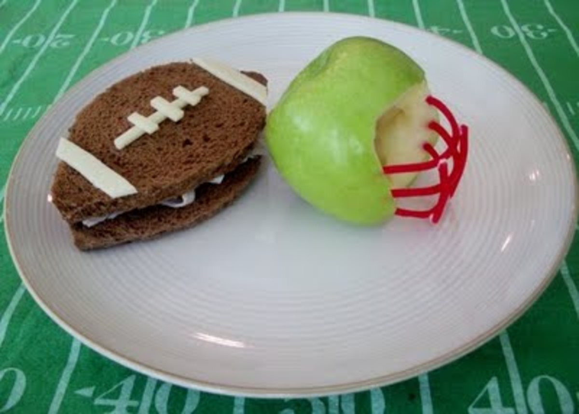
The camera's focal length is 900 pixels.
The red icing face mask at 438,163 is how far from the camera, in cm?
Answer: About 41.6 centimeters.
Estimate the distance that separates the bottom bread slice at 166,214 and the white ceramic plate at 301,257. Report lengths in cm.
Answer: Roughly 6.8 centimeters in a straight line.
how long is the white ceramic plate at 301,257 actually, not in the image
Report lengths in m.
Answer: Somewhere around 0.246 meters.
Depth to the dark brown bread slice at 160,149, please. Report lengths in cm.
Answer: Around 43.2 centimeters.
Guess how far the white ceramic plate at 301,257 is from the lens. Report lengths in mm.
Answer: Depth: 411 millimeters.
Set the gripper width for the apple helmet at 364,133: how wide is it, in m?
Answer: Roughly 0.080 meters.
